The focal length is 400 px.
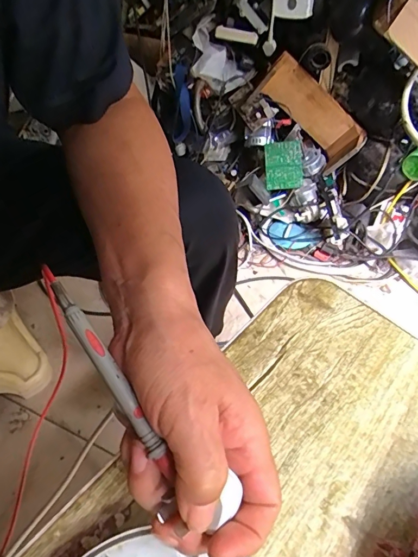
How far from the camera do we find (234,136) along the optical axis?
1126mm

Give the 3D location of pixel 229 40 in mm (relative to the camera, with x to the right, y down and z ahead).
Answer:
(53, -607, 1017)

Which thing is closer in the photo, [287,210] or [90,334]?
[90,334]

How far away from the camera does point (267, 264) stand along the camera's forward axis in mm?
1028

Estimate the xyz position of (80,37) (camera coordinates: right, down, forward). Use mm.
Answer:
(-94, -175, 289)

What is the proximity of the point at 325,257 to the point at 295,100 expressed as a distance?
42.8 centimetres

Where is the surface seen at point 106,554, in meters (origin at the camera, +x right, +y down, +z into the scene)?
(-0.057, 0.152, 0.219)

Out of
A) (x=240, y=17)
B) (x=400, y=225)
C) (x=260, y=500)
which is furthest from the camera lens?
(x=400, y=225)

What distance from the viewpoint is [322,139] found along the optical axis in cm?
106.8

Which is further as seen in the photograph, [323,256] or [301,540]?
[323,256]

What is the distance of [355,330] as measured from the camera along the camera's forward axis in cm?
36.4

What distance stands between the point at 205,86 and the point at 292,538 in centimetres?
102.5

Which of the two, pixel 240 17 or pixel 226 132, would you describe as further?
pixel 226 132

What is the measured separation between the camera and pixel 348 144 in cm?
101.8

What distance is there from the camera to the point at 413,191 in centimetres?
103.5

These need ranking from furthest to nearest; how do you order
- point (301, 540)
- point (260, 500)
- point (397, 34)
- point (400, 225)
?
point (400, 225) > point (397, 34) > point (301, 540) > point (260, 500)

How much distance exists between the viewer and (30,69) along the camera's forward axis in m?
0.288

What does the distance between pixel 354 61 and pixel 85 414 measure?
1039mm

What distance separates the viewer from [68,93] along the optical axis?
1.034 feet

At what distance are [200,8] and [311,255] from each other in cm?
67.3

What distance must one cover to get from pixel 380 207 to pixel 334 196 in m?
0.142

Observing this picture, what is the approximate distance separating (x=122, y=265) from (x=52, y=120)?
0.508ft

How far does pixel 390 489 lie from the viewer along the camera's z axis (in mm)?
283
